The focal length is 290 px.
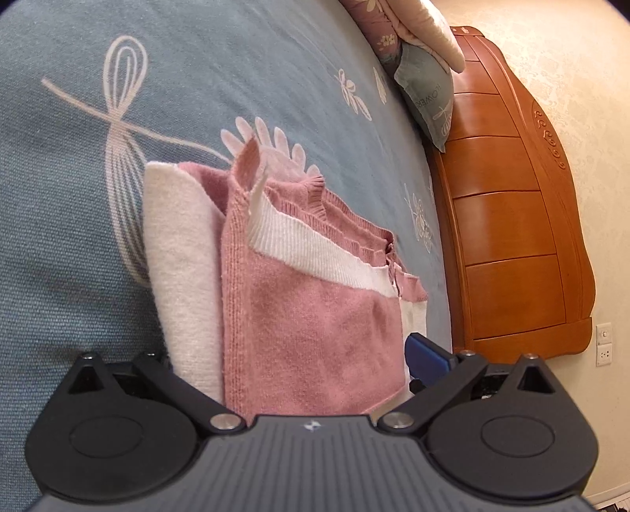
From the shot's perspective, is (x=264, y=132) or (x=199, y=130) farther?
(x=264, y=132)

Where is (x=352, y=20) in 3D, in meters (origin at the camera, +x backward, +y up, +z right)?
(-0.611, 0.690, 0.104)

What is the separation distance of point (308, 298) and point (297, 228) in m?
0.045

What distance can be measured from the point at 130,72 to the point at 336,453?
0.582 ft

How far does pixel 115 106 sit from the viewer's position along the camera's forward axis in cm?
9.8

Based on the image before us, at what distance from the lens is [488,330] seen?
34.06 inches

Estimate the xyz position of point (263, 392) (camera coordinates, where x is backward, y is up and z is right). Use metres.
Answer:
(-0.141, -0.065, -0.027)

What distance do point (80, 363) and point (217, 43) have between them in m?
0.222

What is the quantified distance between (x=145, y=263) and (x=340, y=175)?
0.830 feet

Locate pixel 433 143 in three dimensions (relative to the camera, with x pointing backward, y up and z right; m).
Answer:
(-1.045, 0.486, 0.470)

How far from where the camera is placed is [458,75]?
3.495ft

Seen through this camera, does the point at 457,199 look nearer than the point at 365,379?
No

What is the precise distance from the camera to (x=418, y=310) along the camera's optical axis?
0.457 meters

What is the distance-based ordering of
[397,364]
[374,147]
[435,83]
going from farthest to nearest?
[435,83], [374,147], [397,364]

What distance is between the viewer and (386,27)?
2.143 ft

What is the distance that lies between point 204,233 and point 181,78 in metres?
0.110

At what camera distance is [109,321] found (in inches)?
3.64

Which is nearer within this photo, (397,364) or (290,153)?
(290,153)

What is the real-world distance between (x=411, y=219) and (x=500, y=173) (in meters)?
0.658

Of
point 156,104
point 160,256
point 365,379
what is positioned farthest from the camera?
point 365,379

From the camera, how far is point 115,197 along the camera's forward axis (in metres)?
0.099

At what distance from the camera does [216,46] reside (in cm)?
16.5

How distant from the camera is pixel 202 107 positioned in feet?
0.502
